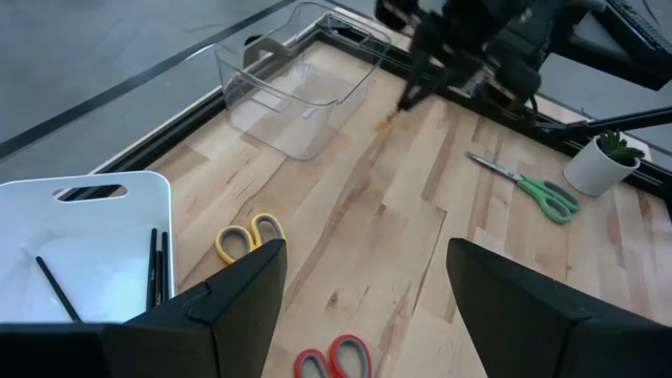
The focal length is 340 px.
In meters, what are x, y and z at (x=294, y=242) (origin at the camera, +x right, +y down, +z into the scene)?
(-0.052, 0.058, 0.396)

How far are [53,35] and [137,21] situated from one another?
0.445 metres

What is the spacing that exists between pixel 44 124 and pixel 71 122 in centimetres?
10.0

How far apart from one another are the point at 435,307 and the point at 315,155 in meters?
0.255

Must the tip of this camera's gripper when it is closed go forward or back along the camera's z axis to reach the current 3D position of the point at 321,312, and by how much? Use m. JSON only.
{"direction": "forward", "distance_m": 0.242}

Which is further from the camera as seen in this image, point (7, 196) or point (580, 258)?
point (580, 258)

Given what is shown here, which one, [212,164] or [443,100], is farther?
[443,100]

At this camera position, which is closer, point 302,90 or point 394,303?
point 394,303

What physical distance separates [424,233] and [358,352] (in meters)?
0.179

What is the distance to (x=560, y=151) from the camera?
63.6 centimetres

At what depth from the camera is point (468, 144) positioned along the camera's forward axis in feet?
1.932

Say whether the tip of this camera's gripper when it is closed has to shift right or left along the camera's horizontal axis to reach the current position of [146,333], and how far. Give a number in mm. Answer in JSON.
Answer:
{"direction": "left", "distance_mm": 33}

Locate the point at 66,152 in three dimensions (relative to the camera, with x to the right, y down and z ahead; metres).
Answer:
(-1.145, -0.167, 1.415)

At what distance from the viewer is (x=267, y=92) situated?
420 millimetres

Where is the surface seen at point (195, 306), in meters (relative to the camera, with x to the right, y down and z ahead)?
(-0.027, 0.021, 0.063)

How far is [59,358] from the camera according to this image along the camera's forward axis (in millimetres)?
35

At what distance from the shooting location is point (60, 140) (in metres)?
1.450

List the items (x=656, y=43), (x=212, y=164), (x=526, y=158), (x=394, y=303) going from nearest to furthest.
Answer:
(x=394, y=303), (x=212, y=164), (x=526, y=158), (x=656, y=43)

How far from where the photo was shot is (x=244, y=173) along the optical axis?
44.3 cm

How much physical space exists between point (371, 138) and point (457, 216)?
0.180 meters

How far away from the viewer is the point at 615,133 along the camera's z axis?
0.544 m

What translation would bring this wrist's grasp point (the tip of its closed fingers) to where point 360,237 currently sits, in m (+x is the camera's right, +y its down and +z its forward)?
(0.017, 0.037, 0.310)

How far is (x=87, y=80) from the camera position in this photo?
1705mm

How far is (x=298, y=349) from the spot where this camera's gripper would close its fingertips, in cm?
25.6

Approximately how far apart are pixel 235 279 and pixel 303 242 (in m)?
0.327

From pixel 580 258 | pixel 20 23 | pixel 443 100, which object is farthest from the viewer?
pixel 20 23

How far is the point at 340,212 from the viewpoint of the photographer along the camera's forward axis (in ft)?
1.437
